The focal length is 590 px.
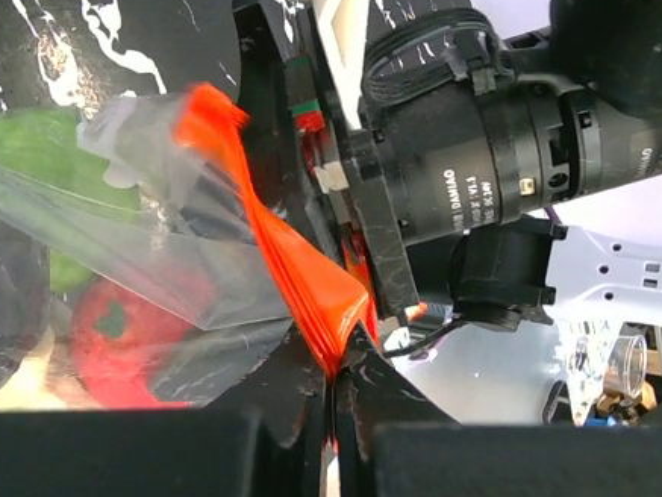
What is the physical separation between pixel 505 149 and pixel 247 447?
153 mm

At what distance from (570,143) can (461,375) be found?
0.503 m

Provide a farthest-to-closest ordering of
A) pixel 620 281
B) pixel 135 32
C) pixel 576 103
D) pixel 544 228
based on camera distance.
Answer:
pixel 544 228, pixel 620 281, pixel 135 32, pixel 576 103

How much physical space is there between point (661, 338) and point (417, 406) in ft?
4.586

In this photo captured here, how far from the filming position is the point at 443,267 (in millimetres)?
484

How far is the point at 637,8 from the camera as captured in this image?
0.122 metres

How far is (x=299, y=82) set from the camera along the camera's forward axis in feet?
0.525

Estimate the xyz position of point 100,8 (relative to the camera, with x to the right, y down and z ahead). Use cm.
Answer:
(-12.6, -13.2, 32.2)

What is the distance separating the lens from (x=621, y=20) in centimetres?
12.8

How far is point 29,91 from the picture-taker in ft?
0.978

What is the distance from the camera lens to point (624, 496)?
0.031 m

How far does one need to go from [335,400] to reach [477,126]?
110mm

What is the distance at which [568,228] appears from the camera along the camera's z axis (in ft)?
1.403

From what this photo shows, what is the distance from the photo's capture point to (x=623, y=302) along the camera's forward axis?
39.4 centimetres

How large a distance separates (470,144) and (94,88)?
0.234 metres

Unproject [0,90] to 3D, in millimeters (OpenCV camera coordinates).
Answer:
(-161, -77, 288)

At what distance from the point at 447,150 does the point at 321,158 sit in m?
0.041

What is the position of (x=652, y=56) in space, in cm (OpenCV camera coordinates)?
(7.4, -4.4, 13.3)

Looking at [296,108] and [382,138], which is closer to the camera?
[296,108]

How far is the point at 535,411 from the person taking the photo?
0.801 meters

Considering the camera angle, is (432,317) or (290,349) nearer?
(290,349)

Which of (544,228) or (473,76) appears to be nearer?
(473,76)

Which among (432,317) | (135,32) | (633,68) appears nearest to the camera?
(633,68)
